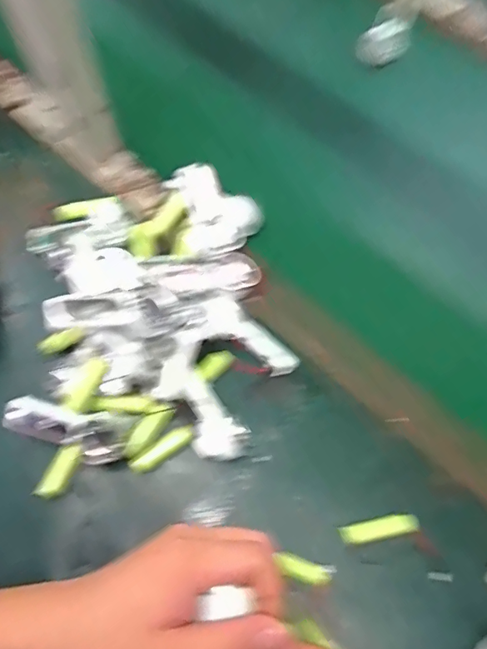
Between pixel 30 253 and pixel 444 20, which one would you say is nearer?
pixel 30 253

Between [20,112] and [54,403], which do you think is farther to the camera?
[20,112]

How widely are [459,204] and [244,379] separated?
0.344 metres

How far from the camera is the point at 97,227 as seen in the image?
49.8cm

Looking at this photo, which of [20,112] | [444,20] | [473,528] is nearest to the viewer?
[473,528]

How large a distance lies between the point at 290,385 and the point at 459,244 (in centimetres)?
30.0

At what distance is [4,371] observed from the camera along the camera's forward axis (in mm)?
440

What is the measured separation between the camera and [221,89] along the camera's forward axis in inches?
25.06

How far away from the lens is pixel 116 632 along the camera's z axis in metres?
0.261

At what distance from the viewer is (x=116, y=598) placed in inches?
10.57

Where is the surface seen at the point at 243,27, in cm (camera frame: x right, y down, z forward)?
(0.2, -34.4, 63.5)

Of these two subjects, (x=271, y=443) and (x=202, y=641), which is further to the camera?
(x=271, y=443)

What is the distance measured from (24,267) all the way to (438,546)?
0.456 metres

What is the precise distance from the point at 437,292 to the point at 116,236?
0.376 m

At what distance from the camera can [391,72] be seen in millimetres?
616

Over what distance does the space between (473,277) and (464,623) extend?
38.5cm

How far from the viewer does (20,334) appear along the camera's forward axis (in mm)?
468

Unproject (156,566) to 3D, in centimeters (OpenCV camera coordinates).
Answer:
(-5.0, 14.0, 27.5)

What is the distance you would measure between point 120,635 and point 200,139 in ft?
1.781

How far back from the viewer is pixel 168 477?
416mm

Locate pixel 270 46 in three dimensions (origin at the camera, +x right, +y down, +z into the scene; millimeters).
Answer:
(34, -323, 633)

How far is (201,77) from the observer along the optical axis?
63.7 cm

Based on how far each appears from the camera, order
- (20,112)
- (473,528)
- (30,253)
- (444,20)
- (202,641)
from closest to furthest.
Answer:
1. (202,641)
2. (473,528)
3. (30,253)
4. (20,112)
5. (444,20)
